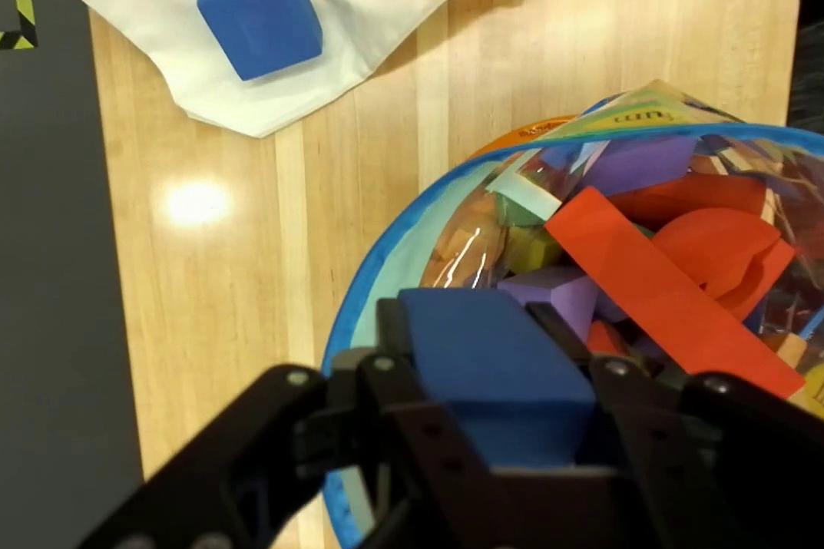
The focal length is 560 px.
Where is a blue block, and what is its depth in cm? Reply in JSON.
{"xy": [265, 29], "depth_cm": 45.3}
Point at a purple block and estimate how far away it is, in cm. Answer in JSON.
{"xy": [637, 163], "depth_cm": 35.6}
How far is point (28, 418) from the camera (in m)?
2.01
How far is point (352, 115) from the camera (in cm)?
50.7
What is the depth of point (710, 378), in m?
0.12
